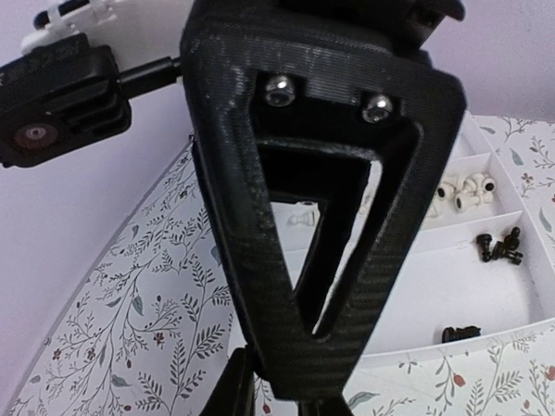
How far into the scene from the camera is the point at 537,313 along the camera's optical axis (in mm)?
188

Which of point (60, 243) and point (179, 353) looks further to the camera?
point (60, 243)

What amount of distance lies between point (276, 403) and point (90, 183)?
0.40m

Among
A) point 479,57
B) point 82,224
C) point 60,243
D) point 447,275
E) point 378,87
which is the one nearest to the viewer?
point 378,87

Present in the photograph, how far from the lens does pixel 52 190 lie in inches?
14.74

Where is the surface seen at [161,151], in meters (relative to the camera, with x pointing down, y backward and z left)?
(-0.102, -0.542, 0.210)

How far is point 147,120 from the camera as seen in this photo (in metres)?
0.51

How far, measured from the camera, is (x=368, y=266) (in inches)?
2.46

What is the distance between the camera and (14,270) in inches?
12.89

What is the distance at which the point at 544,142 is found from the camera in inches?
11.45

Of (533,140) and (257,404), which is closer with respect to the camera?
(257,404)

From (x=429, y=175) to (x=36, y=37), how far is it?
0.12 m

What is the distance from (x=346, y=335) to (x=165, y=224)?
0.40 metres

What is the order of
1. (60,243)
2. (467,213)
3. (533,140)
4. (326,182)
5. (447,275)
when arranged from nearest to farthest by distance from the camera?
1. (326,182)
2. (447,275)
3. (467,213)
4. (533,140)
5. (60,243)

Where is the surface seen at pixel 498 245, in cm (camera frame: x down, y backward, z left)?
(3.4, -23.1, -19.4)

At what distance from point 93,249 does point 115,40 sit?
448mm

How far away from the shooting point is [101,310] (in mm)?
352

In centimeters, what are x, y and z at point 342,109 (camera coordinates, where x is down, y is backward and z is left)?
(-2.0, -6.0, -1.3)

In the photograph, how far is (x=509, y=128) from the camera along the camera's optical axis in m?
0.33

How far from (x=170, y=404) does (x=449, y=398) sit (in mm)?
238

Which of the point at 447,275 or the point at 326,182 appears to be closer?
the point at 326,182

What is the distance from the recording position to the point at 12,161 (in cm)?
8.6

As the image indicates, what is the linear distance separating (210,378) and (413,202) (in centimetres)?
26.3
